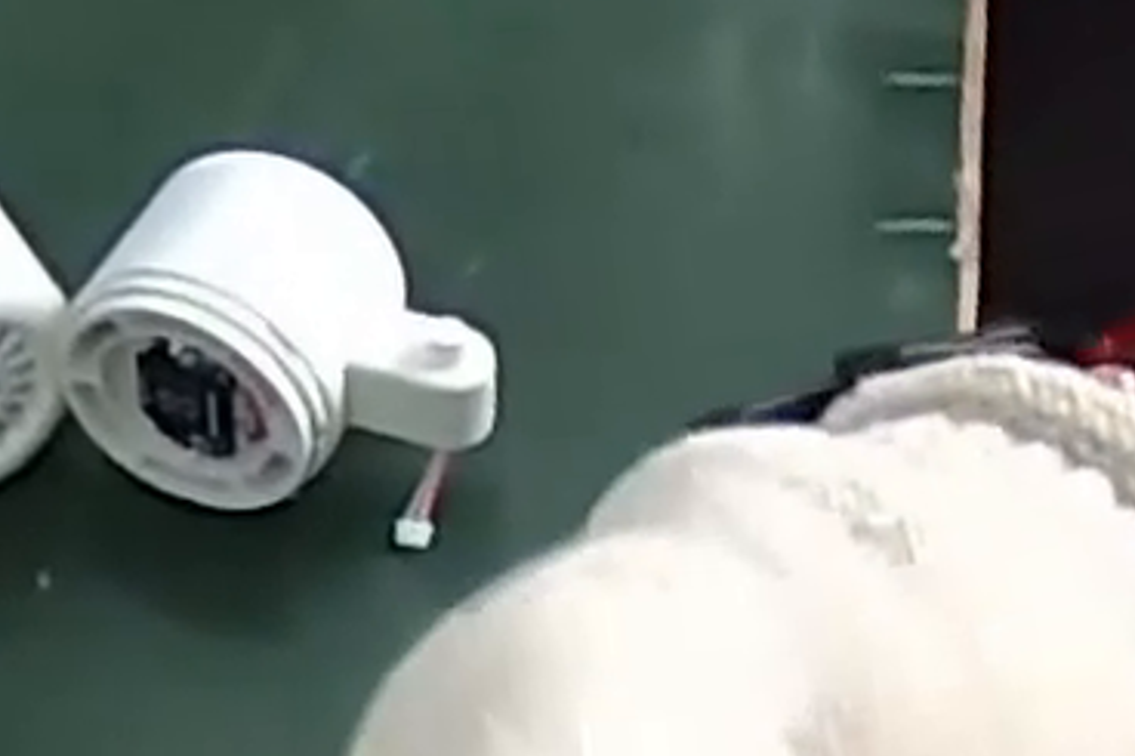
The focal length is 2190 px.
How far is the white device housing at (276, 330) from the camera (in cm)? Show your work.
Opposite edges: (62, 353), (496, 353)
Real size ≈ 8.9 cm
Apparent size = 496 - 62 = 434 px
Depth = focal length × real size / apparent size = 2190 × 8.9 / 434 = 44.9 cm
